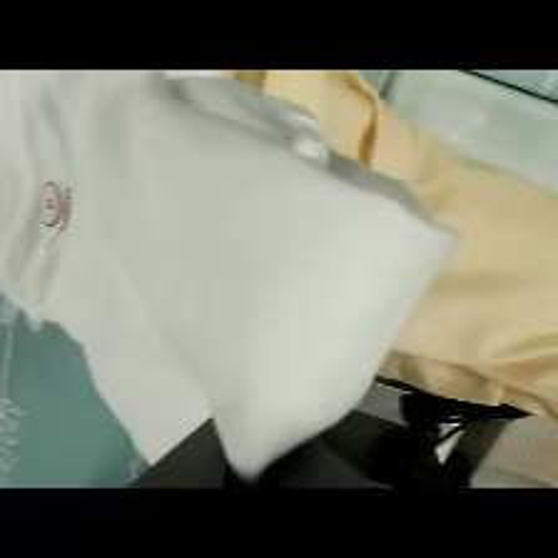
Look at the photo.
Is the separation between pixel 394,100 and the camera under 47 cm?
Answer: Yes.
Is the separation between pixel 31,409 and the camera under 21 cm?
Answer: No.
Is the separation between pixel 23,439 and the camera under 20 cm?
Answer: No.
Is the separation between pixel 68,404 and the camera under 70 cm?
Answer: Yes.
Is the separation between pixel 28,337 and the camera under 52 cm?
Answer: Yes.
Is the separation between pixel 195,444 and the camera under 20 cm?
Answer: Yes.
